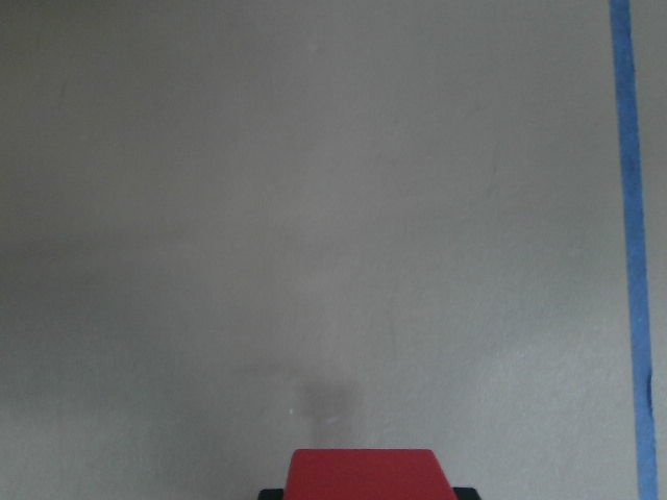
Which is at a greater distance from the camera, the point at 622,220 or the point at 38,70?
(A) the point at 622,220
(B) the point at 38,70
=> A
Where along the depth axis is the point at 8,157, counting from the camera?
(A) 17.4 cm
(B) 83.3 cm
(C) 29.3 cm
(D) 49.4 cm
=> A
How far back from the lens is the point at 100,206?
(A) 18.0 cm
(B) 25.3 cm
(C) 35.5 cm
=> A
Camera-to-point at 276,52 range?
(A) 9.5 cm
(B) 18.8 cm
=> B
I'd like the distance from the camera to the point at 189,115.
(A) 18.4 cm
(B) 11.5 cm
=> A
